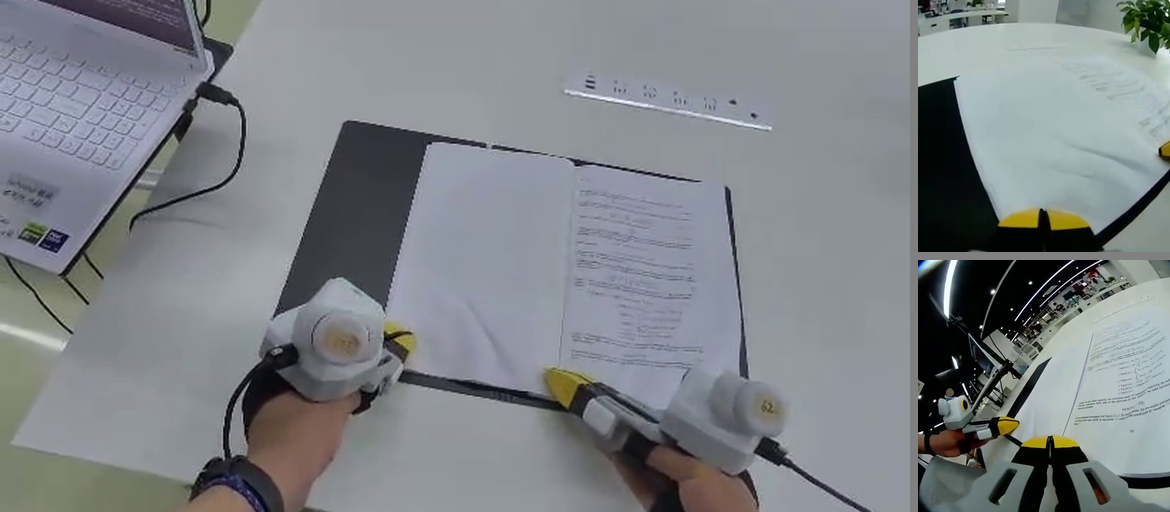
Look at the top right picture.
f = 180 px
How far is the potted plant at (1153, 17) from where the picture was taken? Estimated at 23.8 inches.
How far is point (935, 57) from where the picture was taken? Estimated at 14.8 inches.
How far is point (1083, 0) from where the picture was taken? Estimated at 100.2 inches.
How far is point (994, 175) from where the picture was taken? Estimated at 5.5 inches.
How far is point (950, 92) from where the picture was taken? Estimated at 9.6 inches.
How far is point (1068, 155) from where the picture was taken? Estimated at 6.4 inches.
